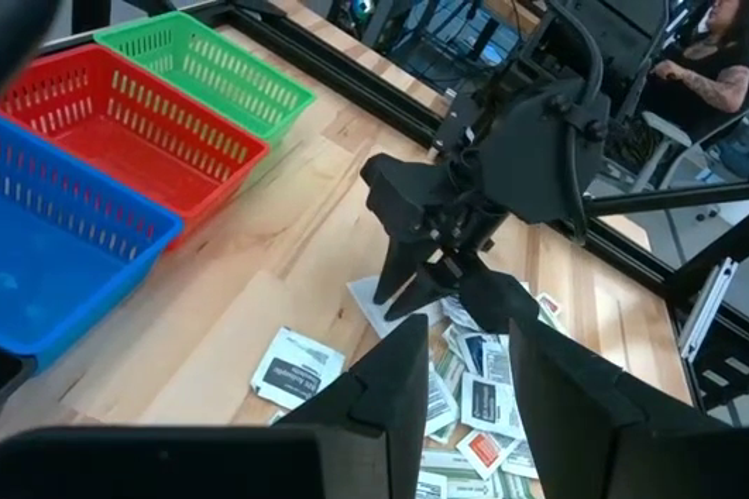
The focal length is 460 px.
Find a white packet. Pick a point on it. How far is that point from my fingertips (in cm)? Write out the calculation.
Where the fingertips would meet: at (472, 337), depth ~ 11.0 cm
White packet: at (301, 367), depth ~ 32.3 cm
Forward = object depth - fingertip depth = 32.3 - 11.0 = 21.3 cm
Right of the fingertips ~ -10.2 cm
Down from the fingertips ~ 5.8 cm
Distance = sqrt(forward**2 + right**2 + down**2) = sqrt(21.3**2 + (-10.2)**2 + 5.8**2) = 24.3 cm
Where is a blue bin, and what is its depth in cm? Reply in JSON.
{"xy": [75, 233], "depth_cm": 29.9}
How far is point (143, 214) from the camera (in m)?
0.284
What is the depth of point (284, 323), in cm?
34.0
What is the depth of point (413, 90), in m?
0.717
